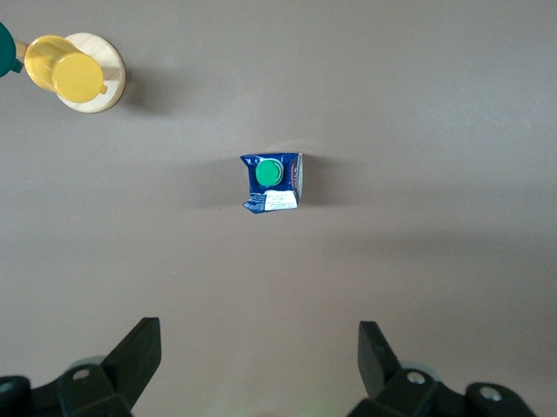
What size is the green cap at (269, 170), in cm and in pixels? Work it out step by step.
Actual span: about 3.2 cm
Endpoints: (269, 159), (269, 186)
Span in the image = 186 - 159 = 27 px
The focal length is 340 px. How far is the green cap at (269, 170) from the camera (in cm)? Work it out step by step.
Depth = focal length * actual span / span in the image = 340 * 3.2 / 27 = 40.3 cm
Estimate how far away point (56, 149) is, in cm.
61.5
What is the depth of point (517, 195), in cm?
57.9
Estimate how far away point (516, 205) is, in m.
0.58
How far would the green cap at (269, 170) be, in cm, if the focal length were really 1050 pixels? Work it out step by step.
Depth = focal length * actual span / span in the image = 1050 * 3.2 / 27 = 124.4 cm
